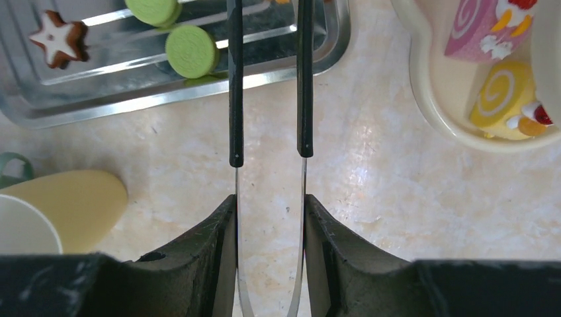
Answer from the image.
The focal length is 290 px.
If the yellow mug and the green macaron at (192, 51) swapped places, which way would the green macaron have to move across the image, right or left?
a: left
b: right
a
If the camera swivels sideways, in which direction, right or left, is the steel tray at (127, 80) lost before it is ever centred?
a: right
b: left
a
If this shot were displayed unmirrored, unlike a selfie preview, is the yellow mug on the left or right of the green macaron?
a: left
b: right
a
With x increasing rightward, is the step dx from the steel tray at (127, 80) to the image centre positive?
a: no
b: yes
b
Using top-left origin pixel coordinates, which of the yellow mug or the green macaron has the minimum vertical coordinate?
a: the yellow mug
b: the green macaron
b
